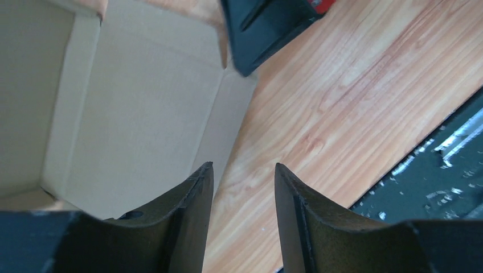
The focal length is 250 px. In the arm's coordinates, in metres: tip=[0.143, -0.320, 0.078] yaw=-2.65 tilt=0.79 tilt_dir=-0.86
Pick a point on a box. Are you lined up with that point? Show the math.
Box: at (125, 99)
Spot straight below the gripper: (260, 149)
Error right in the picture ≈ -0.129 m
Error up in the picture ≈ 0.042 m
Picture right, in the arm's axes = (cos(yaw), sin(yaw)) = (cos(-2.65), sin(-2.65)) = (-0.882, -0.472)
Picture up, in the arm's axes = (-sin(yaw), cos(yaw)) = (0.472, -0.882)
Move = error right * picture right + error up * picture up = -0.129 * (-0.882, -0.472) + 0.042 * (0.472, -0.882) = (0.134, 0.024) m
Target = tip + move = (0.143, -0.320) + (0.134, 0.024) = (0.277, -0.296) m
Distance to move = sqrt(0.134^2 + 0.024^2) = 0.136 m
Lined up (within 0.02 m)? 0.136 >= 0.02, so no
